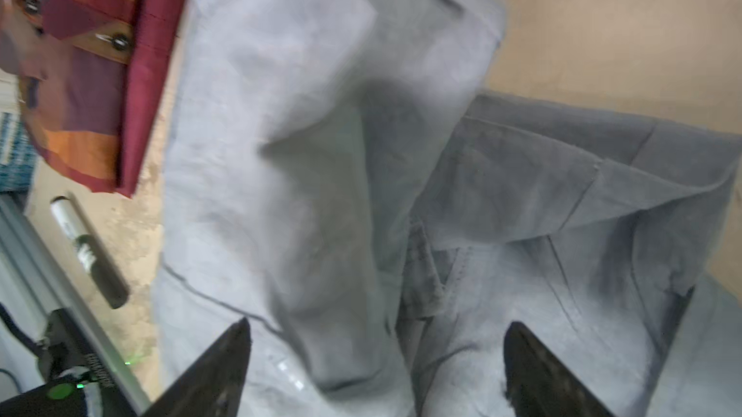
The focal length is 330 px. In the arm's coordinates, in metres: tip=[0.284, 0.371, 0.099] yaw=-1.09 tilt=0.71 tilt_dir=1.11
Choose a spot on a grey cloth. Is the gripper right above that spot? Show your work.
Grey cloth: pixel (557, 209)
Where the gripper would land: (438, 286)
Offset right in the picture: about 0.051 m
Offset up in the picture: about 0.035 m
Picture right, in the arm's axes = (cos(yaw), sin(yaw)) = (cos(-1.09), sin(-1.09)) = (0.462, -0.887)
Picture up, in the arm's axes = (-sin(yaw), cos(yaw)) = (0.887, 0.462)
Move = offset right * picture right + offset up * picture up = 0.051 * (0.462, -0.887) + 0.035 * (0.887, 0.462) = (0.055, -0.029) m
Target = tip + move = (0.284, 0.371) + (0.055, -0.029) = (0.339, 0.342) m
Length of the move = sqrt(0.055^2 + (-0.029)^2) = 0.062 m
Lined up (within 0.02 m)? 0.062 >= 0.02, so no
